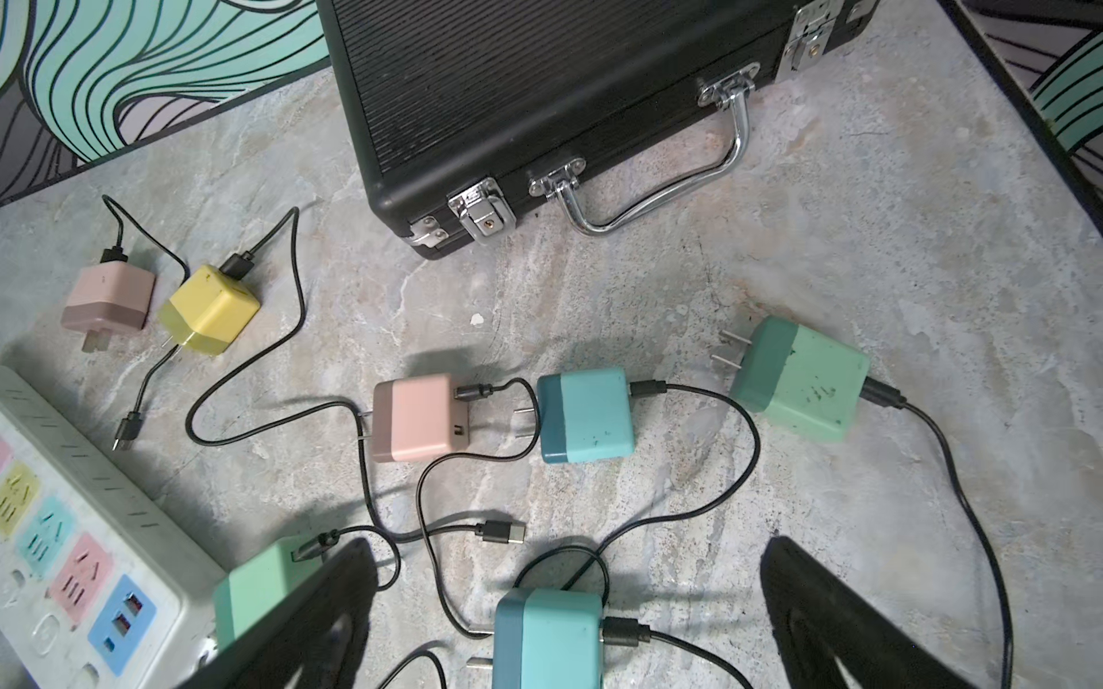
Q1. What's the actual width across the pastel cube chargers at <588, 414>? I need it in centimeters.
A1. roughly 4.2 cm

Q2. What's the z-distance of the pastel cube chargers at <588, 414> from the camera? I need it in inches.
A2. Depth: 7.3 in.

